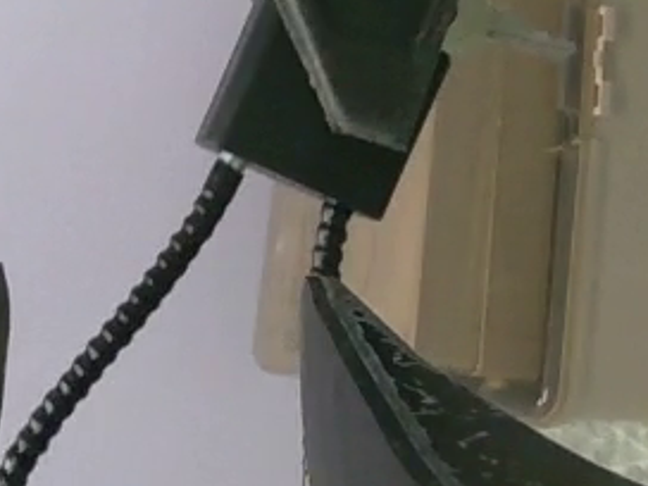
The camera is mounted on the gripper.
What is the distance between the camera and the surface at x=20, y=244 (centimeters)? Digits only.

74.7

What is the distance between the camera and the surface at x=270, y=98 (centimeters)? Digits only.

16.7

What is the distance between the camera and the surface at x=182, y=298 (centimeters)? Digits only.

80.9

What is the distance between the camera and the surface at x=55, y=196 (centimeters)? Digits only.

76.1

